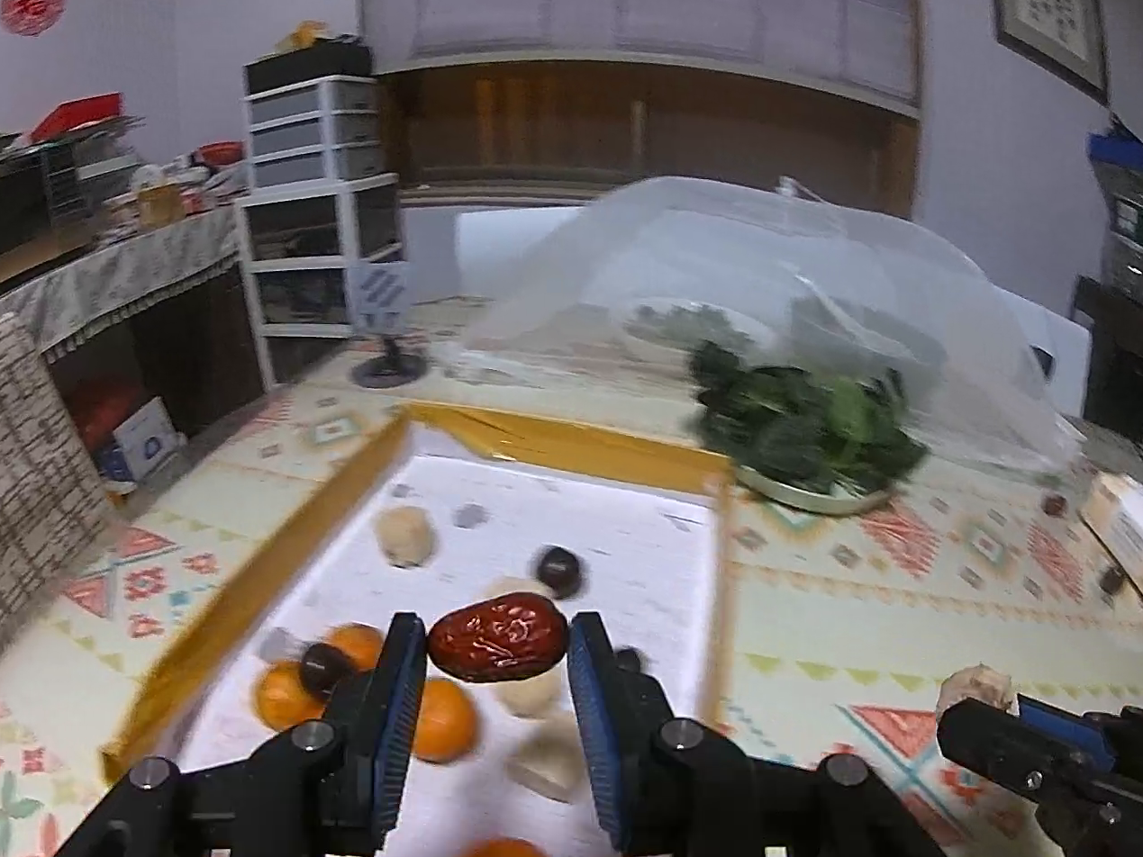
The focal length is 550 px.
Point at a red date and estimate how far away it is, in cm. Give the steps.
Pixel: (515, 636)
Endpoints: (433, 662), (564, 621)
Apparent size = sqrt((564 - 433)**2 + (662 - 621)**2) = 137 px
Actual size ~ 3.0 cm
Distance from the camera = focal length * actual size / apparent size = 550 * 3.0 / 137 = 12.0 cm
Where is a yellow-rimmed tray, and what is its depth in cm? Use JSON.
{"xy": [650, 490], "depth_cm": 36.1}
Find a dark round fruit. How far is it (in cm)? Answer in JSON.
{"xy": [560, 572], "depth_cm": 28.5}
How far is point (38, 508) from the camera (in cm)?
65.4
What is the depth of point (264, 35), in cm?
122.4
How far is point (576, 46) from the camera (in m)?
1.065
